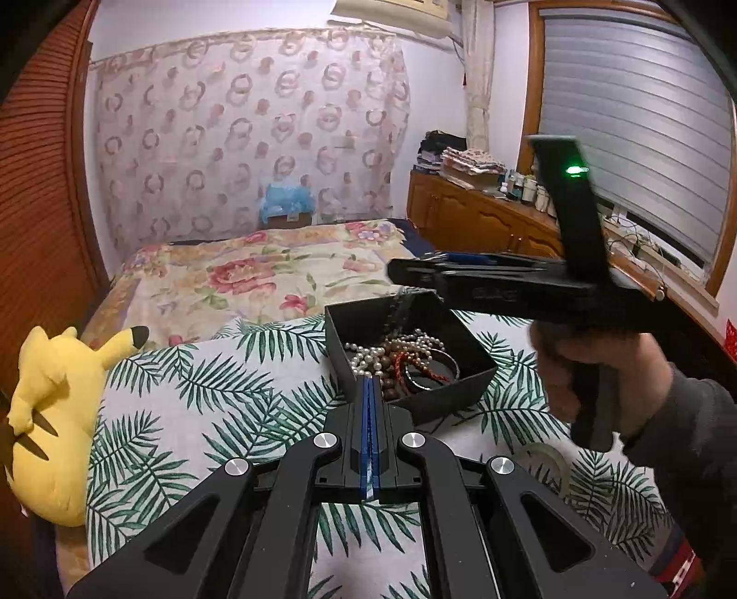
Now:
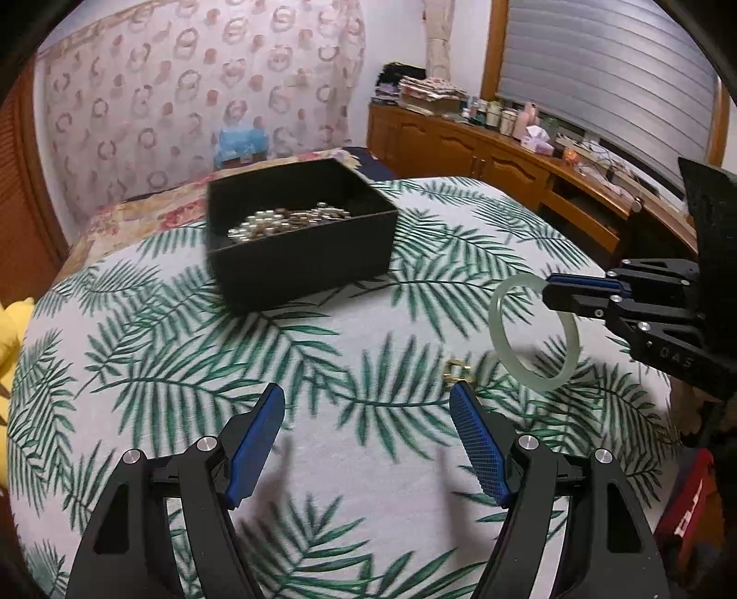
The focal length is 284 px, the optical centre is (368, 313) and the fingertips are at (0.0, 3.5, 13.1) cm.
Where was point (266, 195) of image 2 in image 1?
[374, 320]
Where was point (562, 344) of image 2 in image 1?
[590, 452]
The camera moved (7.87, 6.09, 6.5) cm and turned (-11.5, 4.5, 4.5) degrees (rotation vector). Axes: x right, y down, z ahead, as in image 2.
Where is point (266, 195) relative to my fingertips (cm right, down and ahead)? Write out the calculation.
In image 1: (374, 320)
Lens distortion: too large to triangulate
Estimated depth ~ 24.3 cm
Right of the camera ~ -9.8 cm
Down from the camera ~ -11.4 cm
From the fingertips = (right, down, depth) - fingertips = (-9.8, -11.4, 24.3) - (0.0, 3.5, 13.1) = (-9.8, -14.9, 11.2) cm
Between the fingers? no
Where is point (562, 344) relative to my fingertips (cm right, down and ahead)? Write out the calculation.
In image 1: (590, 452)
Lens distortion: too large to triangulate
Estimated depth ~ 18.8 cm
Right of the camera ~ 15.6 cm
Down from the camera ~ 2.5 cm
From the fingertips = (right, down, depth) - fingertips = (15.6, 2.5, 18.8) - (0.0, 3.5, 13.1) = (15.6, -1.0, 5.7) cm
Between the fingers? no
